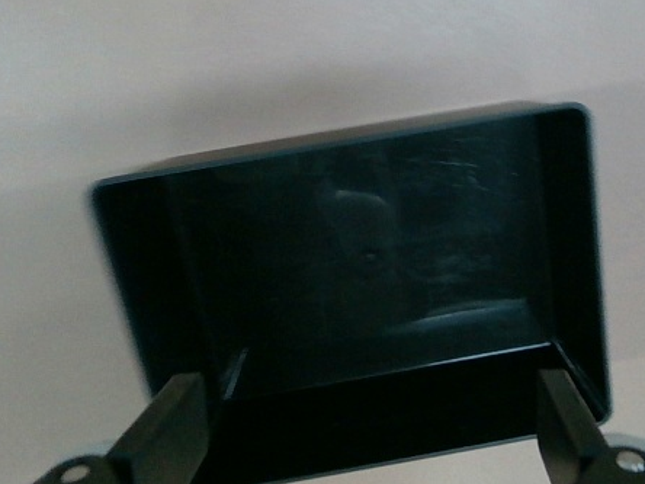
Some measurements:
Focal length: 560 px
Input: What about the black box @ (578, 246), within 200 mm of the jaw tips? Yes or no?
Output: no
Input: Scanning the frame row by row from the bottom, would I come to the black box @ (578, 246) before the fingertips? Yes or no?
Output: no
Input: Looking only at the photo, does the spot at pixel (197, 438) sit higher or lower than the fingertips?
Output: lower
